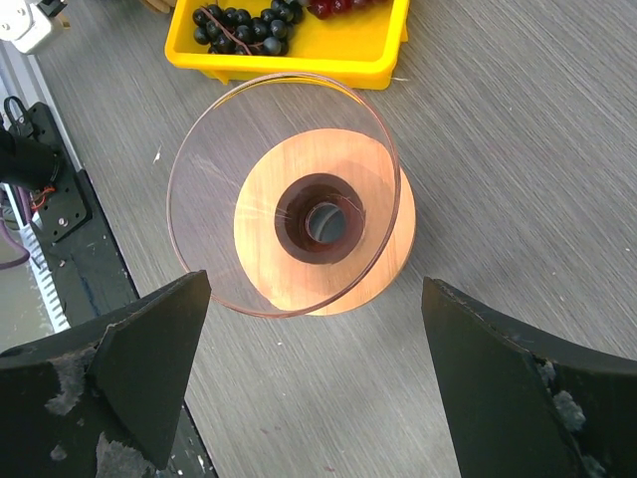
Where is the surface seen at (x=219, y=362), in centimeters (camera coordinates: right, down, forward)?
(-10.7, 13.2, 41.2)

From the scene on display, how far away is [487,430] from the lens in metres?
0.092

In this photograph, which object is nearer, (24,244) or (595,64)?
(595,64)

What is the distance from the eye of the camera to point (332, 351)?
0.378 m

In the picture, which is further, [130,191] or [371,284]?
[130,191]

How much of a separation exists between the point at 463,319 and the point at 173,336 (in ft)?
0.277

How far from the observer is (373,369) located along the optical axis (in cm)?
36.5

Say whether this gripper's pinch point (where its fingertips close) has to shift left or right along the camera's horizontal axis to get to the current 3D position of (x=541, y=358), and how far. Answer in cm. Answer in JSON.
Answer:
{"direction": "right", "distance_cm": 4.4}

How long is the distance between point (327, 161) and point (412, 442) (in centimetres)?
26.3

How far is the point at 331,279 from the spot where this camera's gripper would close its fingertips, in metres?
0.090

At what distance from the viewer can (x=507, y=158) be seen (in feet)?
1.157

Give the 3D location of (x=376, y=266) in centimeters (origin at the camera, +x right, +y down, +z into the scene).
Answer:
(3.4, 1.6, 23.2)

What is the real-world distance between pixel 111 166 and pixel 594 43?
0.536m

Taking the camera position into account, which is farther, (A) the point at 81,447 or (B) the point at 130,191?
(B) the point at 130,191

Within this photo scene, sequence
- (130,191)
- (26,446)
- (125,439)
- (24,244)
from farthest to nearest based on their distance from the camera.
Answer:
(24,244), (130,191), (125,439), (26,446)

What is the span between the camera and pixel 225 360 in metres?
0.410

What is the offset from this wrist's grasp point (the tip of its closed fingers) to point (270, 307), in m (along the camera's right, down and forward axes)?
(-0.028, 0.025, 0.096)

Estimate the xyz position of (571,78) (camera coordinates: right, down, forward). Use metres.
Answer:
(0.225, -0.144, 0.345)

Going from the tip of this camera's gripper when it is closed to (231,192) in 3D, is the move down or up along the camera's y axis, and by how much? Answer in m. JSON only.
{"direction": "up", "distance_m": 0.048}

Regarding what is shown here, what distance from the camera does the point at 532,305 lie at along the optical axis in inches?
13.06

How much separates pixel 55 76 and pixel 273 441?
56.3 centimetres

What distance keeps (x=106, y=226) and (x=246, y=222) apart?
30.8cm

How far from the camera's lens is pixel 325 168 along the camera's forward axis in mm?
249

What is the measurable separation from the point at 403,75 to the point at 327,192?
0.210 meters

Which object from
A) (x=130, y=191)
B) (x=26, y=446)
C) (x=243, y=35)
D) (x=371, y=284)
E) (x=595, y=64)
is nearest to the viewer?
(x=26, y=446)

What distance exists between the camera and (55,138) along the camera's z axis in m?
0.517

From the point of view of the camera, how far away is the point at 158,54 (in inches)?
19.36
